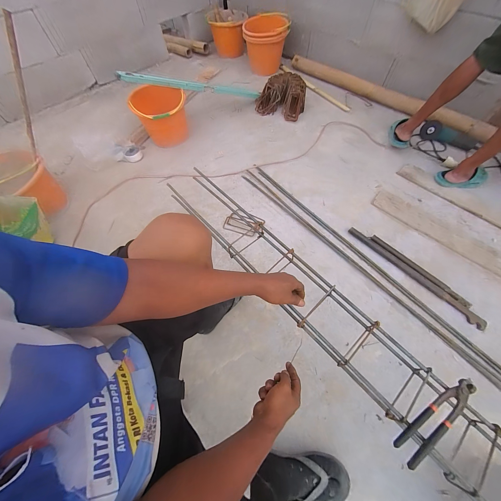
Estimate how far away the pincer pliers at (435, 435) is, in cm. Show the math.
Opposite edges: (475, 386), (406, 465)
True span across the line of sight ≈ 21.4 cm
Span in pixels = √((475 - 406)² + (465 - 386)²) = 105 px
Focal length ≈ 220 px
Depth = focal length · true span / span in pixels = 220 · 21.4 / 105 = 44.8 cm
